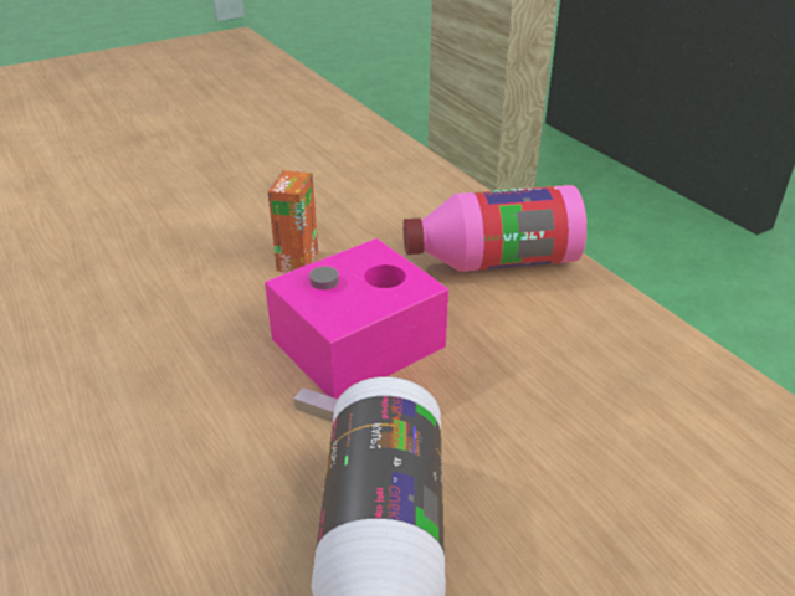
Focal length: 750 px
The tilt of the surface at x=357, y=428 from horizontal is 27 degrees.
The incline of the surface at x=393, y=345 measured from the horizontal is 90 degrees.
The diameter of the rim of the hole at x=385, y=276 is 3.0 cm.
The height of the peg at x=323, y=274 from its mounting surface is 0.6 cm.
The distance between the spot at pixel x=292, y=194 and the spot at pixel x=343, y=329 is 15.0 cm.
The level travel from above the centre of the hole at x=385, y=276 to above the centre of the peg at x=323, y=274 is 4.3 cm.
